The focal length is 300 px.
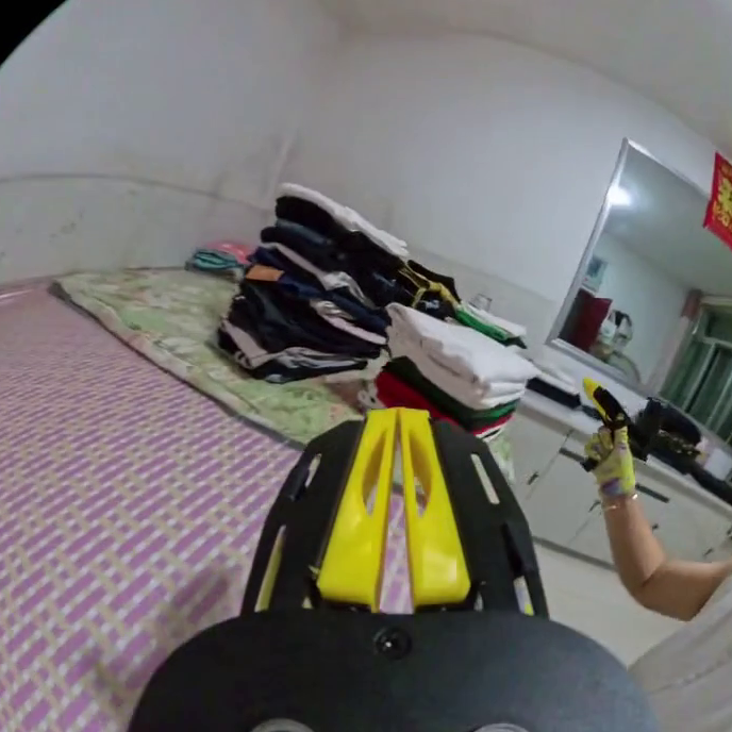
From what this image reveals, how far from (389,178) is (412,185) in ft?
0.552

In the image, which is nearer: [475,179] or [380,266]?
[380,266]

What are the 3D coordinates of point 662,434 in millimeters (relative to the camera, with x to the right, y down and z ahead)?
(1575, 308, 1058)

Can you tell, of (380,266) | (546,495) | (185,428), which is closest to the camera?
(185,428)

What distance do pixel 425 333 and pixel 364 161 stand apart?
184.2cm

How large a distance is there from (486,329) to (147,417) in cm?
97.9

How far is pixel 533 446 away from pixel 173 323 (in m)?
1.721

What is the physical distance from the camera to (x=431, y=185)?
170.2 centimetres

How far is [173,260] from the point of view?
1795 mm

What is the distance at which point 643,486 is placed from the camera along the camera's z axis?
1039mm

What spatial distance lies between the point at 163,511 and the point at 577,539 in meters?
2.025

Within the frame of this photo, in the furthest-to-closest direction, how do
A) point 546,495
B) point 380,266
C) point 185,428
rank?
1. point 546,495
2. point 380,266
3. point 185,428

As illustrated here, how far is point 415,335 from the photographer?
0.616 meters

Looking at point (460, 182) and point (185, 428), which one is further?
point (460, 182)

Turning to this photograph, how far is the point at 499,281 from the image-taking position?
5.476 ft

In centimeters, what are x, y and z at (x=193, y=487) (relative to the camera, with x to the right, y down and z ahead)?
(-28.8, 18.5, 42.1)

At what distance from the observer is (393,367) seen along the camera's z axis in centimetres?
63.9

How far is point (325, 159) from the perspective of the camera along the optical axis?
6.383 feet

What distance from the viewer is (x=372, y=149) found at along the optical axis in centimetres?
179.1

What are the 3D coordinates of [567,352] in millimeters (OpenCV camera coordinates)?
(1213, -117, 1559)

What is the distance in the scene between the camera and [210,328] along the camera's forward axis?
1.009 m

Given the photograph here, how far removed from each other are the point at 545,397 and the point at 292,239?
1.389 meters
